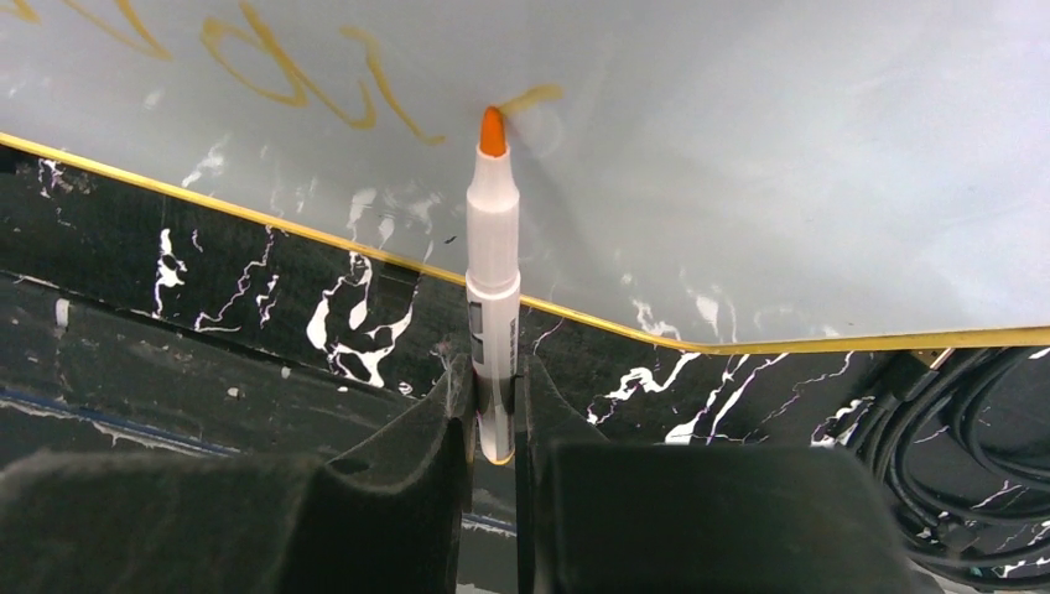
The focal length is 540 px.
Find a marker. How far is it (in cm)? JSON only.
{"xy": [493, 277], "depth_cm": 9.7}
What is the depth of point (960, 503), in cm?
29.2
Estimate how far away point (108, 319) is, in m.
0.234
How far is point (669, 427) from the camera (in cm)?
26.3
